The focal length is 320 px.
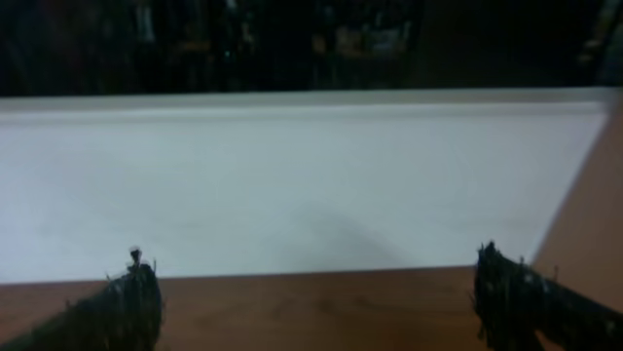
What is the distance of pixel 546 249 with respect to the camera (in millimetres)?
662

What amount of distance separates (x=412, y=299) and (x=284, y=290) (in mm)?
256

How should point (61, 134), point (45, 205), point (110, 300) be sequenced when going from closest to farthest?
point (110, 300), point (61, 134), point (45, 205)

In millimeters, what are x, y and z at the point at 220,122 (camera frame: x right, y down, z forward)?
(-136, -80, 488)

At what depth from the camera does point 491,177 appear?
1.891 feet

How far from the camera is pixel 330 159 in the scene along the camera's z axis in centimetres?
53.7

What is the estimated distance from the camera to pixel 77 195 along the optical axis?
1.792 feet

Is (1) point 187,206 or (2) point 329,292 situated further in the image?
(2) point 329,292

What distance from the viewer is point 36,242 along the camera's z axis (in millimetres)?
598

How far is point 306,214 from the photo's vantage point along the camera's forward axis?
1.964 ft

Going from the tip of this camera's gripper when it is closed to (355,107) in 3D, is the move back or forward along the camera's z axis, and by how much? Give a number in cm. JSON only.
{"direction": "forward", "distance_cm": 39.8}

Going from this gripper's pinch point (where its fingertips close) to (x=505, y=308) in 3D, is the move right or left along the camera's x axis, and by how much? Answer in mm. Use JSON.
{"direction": "right", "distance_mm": 48}

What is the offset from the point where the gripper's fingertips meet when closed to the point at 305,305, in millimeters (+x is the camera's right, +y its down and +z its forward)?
(-7, 222, 521)

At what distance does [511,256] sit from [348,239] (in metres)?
0.378

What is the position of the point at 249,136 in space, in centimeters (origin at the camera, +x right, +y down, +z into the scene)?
(-9.4, -6.1, 50.4)

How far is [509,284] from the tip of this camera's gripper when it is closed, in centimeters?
5.3

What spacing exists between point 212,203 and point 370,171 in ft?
0.943

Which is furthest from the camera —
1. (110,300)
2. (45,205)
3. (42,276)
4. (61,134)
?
(42,276)

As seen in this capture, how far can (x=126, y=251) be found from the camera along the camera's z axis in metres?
0.620

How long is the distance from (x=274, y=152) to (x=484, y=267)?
45.5 cm

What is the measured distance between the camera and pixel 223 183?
0.549 m

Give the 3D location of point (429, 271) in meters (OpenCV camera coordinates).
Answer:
(0.262, 0.210, 0.680)

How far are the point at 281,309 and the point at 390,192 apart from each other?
0.306 meters

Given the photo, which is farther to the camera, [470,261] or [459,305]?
[470,261]

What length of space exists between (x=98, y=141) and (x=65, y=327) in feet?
1.702

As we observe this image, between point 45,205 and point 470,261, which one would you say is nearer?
point 45,205

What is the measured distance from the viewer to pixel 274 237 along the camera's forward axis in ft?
2.043
